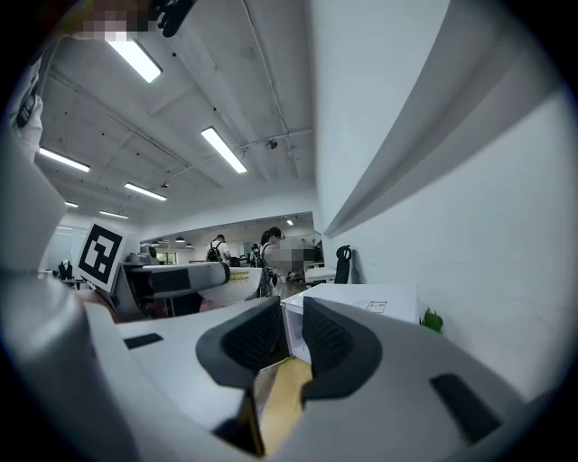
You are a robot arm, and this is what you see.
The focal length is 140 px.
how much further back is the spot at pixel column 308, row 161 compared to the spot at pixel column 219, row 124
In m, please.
1.12
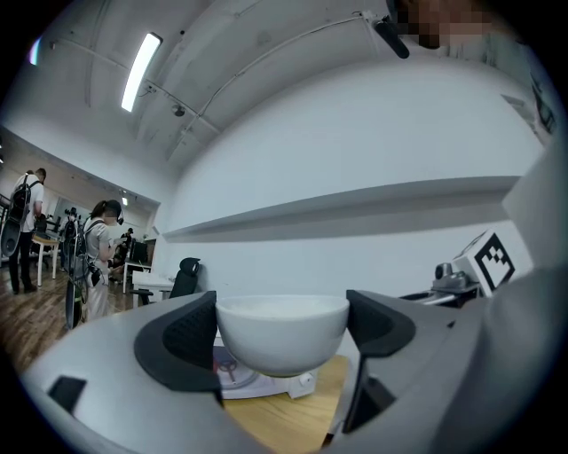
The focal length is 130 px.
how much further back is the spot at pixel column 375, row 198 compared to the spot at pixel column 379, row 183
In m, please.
0.09
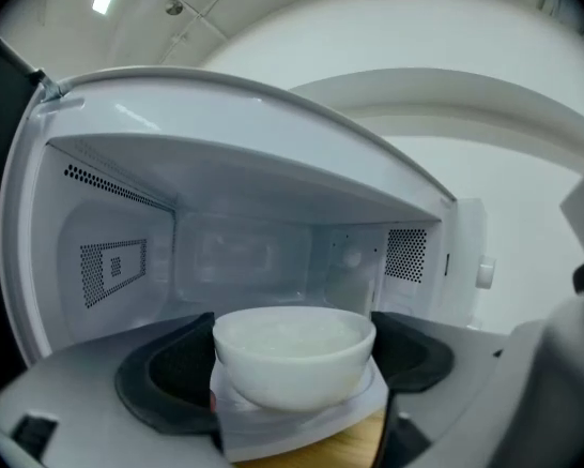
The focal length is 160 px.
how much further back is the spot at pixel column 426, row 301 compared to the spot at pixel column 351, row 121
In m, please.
0.06
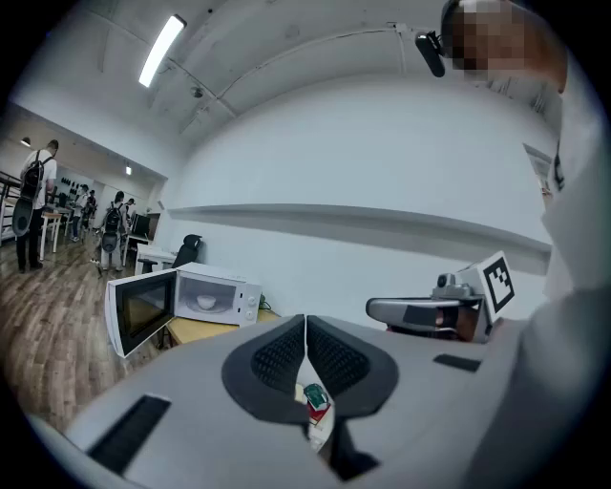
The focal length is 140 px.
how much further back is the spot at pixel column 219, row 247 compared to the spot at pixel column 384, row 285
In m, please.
0.69
